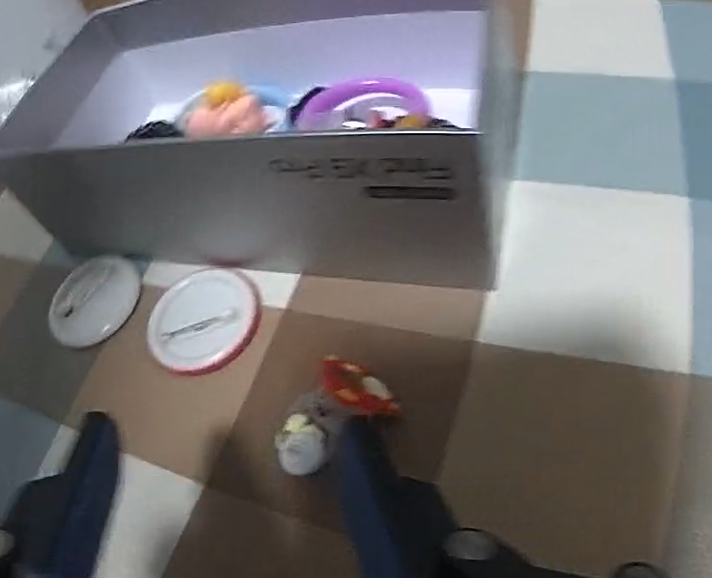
Query: Which one is more in the foreground, the point at (100, 90) or the point at (255, 216)?
Result: It looks like the point at (255, 216) is nearer.
Query: Work out how far the point at (594, 230) is from the camera's viewpoint.
Result: The camera is 18.1 centimeters from the point at (594, 230).
Query: Please determine how far apart the point at (674, 43) and the point at (100, 90) are.
Result: Around 26.1 centimeters, point to point.
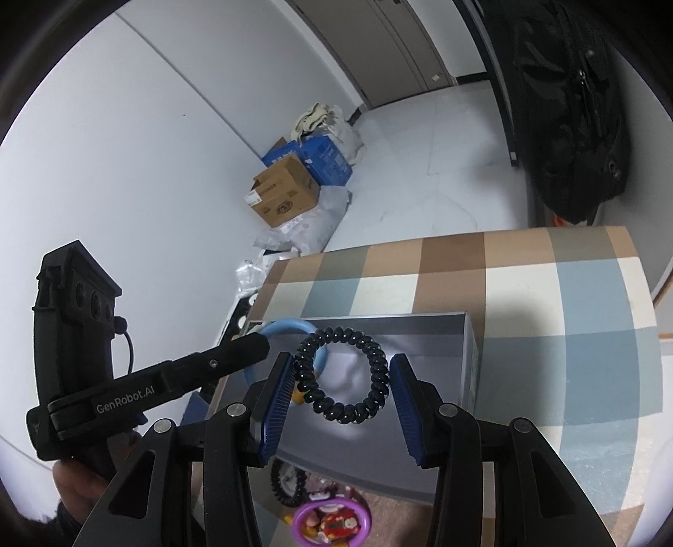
Query: Which one is more in the foreground, the point at (355, 194) or the point at (221, 342)?
Result: It looks like the point at (221, 342) is nearer.
Query: Work out how far the point at (459, 351) is from the camera's viewpoint.
Result: The camera is 16.1 centimeters from the point at (459, 351).
Query: Please determine how far apart the point at (555, 283) and the point at (355, 194) are.
Result: Around 118.1 centimeters, point to point.
